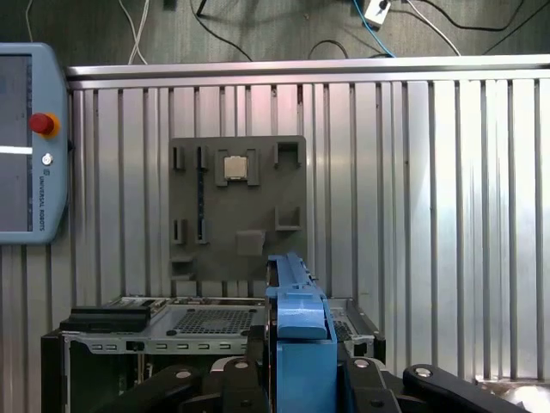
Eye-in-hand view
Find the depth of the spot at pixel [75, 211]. Approximately 53.3 cm
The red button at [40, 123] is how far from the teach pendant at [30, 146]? Approximately 4.8 cm
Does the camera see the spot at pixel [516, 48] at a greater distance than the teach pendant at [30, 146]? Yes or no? Yes
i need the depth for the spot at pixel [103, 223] Approximately 52.9 cm
